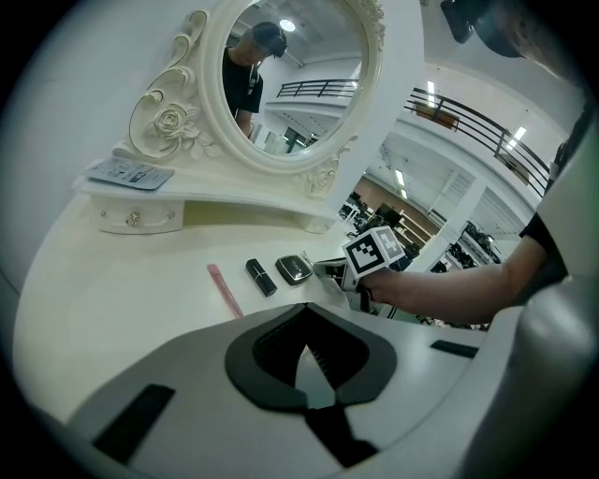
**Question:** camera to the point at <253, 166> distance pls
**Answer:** ~13.7 in

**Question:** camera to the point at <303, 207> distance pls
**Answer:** ~17.7 in

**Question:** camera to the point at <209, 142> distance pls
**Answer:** ~9.9 in

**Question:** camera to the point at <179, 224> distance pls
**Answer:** ~9.0 in

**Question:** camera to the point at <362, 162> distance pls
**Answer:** ~26.8 in

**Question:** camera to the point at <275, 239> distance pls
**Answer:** ~15.4 in

